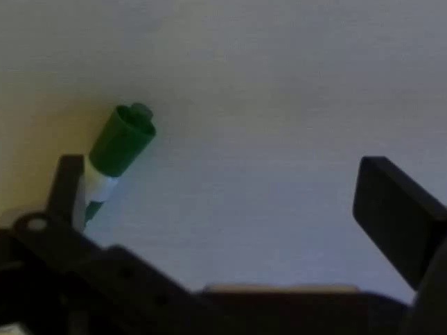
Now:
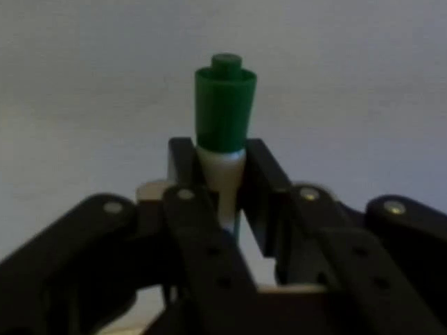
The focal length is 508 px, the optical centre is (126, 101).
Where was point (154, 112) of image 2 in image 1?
[60, 122]
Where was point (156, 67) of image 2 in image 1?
[68, 71]
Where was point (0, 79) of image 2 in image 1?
out of view
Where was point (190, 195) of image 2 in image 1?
on the gripper
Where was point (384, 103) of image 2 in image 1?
[338, 161]
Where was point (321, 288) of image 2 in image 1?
on the gripper
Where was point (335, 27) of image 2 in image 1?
[295, 62]
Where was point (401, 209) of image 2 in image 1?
on the gripper
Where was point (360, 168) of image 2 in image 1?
[294, 227]
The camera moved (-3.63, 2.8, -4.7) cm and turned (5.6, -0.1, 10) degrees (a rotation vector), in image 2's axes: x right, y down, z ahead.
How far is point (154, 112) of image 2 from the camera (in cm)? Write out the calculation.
In image 1: (60, 122)
Lens distortion: small
With the camera's turn undone = (60, 122) rotated by (-5.6, 0.1, -10) degrees = (69, 183)
Shift in x = 69 − 154 = -85 px
Pixels from centre = 69 − 126 = -57 px
Depth = (focal length × move right − pixels from centre × move ahead) / shift = (508 × (-3.63) − (-57) × (-4.7)) / (-85) = (-1844.04 − 267.9) / (-85) = -2111.94 / (-85) = 24.8 cm
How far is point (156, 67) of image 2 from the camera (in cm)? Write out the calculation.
In image 1: (68, 71)
Lens distortion: small
With the camera's turn undone = (68, 71) rotated by (-5.6, 0.1, -10) degrees = (69, 131)
Shift in x = 69 − 156 = -87 px
Pixels from centre = 69 − 126 = -57 px
Depth = (focal length × move right − pixels from centre × move ahead) / shift = (508 × (-3.63) − (-57) × (-4.7)) / (-87) = (-1844.04 − 267.9) / (-87) = -2111.94 / (-87) = 24.3 cm
